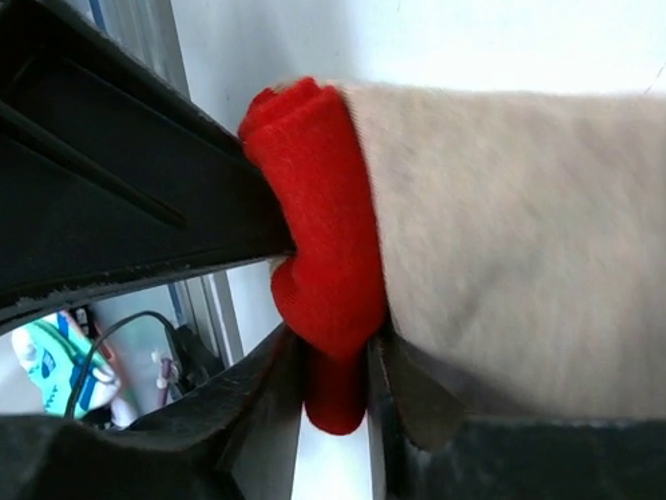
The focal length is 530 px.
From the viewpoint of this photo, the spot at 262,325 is 23.1 centimetres away.
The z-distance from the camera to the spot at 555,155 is 8.2 centimetres.
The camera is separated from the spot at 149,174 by 11.6 centimetres.
